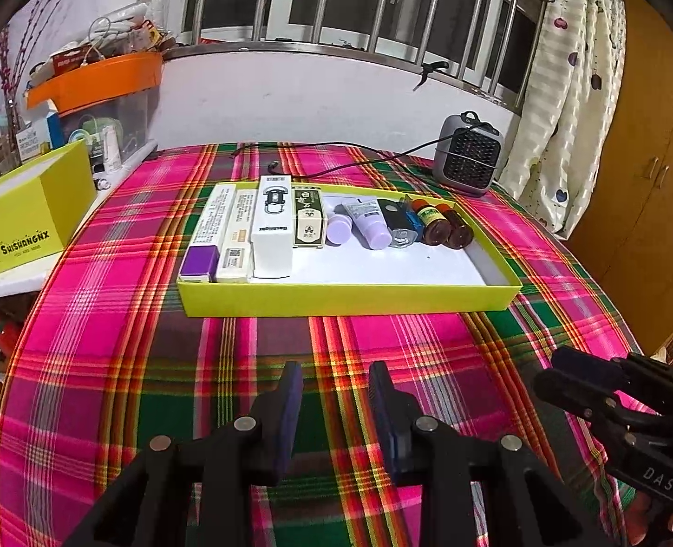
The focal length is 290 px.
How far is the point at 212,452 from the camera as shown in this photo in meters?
0.059

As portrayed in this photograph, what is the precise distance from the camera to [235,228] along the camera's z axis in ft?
0.690

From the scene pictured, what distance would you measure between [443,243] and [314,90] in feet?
1.730

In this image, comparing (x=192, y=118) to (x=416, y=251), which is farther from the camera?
(x=192, y=118)

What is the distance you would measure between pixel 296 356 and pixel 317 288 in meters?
0.046

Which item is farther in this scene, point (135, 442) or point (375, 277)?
point (375, 277)

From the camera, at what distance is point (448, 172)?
447 millimetres

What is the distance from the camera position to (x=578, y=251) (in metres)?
0.761

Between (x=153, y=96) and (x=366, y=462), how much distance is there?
0.768 metres

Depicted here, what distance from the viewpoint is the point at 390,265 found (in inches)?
10.15

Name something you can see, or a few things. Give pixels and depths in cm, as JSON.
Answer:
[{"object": "plaid worktop", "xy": [107, 340], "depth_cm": 15.4}, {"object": "purple-ended box", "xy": [206, 238], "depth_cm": 19.2}, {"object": "dark green box", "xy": [310, 219], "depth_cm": 23.6}, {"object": "yellow-green tray", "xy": [348, 298], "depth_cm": 19.3}, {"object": "cream box", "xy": [239, 238], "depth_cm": 20.2}, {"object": "white box", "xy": [271, 229], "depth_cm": 19.6}]

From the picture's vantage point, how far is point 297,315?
199mm

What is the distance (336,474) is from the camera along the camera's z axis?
4.87 inches

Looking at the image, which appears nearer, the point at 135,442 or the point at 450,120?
the point at 135,442

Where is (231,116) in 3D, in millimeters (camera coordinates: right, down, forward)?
(-247, -379, 575)

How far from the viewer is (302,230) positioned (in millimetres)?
240

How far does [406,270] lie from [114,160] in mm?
511

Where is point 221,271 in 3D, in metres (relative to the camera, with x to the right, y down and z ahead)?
(-0.075, -0.002, 0.174)
